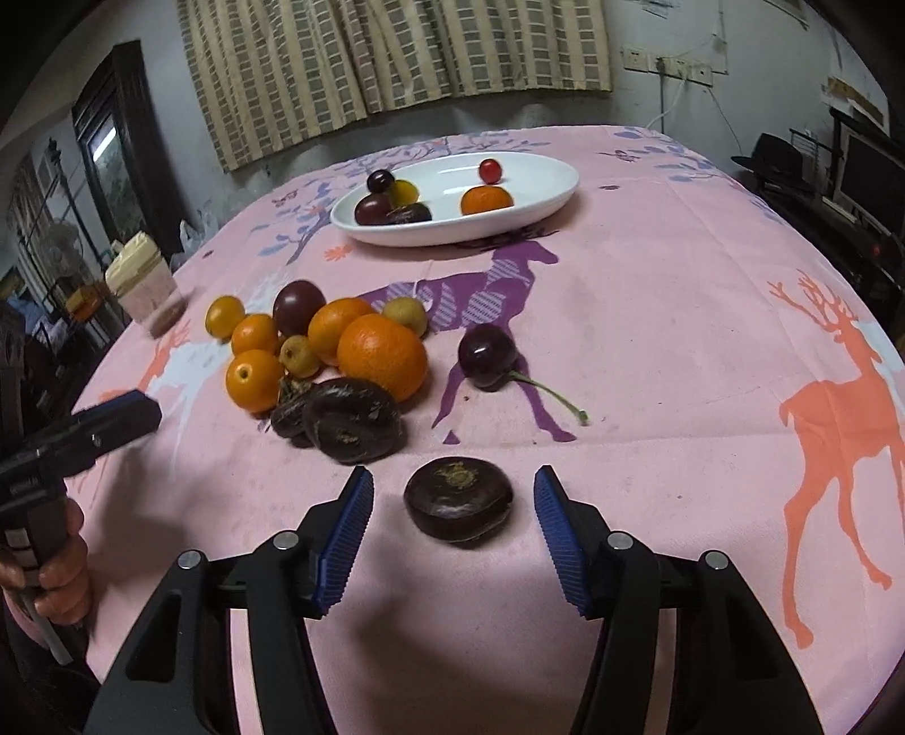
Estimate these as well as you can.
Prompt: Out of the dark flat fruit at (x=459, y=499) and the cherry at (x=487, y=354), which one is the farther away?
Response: the cherry

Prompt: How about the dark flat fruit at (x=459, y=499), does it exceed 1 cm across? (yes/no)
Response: yes

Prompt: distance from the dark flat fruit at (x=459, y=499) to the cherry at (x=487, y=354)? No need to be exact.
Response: 7 cm

